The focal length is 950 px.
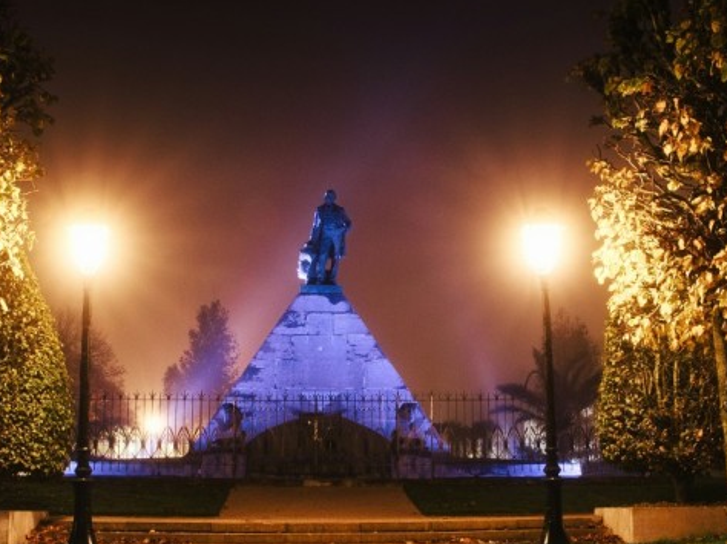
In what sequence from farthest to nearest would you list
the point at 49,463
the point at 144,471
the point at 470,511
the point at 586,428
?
the point at 586,428 → the point at 144,471 → the point at 470,511 → the point at 49,463

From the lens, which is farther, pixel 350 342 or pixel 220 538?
pixel 350 342

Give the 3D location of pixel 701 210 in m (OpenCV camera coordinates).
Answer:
(3.93, -0.71, 11.33)

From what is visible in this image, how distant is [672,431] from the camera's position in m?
18.2

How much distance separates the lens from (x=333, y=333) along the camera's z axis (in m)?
31.6

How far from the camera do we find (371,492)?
23.7 meters

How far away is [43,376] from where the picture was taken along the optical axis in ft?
57.6

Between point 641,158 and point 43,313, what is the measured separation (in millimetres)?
11126

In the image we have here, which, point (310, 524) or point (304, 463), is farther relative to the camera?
point (304, 463)

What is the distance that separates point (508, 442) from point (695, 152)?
827 inches

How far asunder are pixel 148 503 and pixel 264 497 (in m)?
2.84

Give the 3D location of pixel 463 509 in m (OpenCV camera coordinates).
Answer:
(2.22, 5.28, 21.12)

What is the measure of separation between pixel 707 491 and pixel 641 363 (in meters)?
5.18

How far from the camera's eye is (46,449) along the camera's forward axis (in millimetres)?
17338

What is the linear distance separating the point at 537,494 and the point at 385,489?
3.79m

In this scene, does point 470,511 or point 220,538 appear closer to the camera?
point 220,538

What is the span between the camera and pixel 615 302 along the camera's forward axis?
1438 centimetres

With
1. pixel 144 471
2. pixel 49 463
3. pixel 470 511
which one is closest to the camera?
pixel 49 463

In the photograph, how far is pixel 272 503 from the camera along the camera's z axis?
21805 millimetres

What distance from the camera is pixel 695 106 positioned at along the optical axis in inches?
549

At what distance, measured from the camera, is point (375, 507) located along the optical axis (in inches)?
830

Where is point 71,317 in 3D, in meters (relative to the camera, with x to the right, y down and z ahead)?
(-19.88, 3.14, 64.00)

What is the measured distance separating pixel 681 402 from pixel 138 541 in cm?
1044
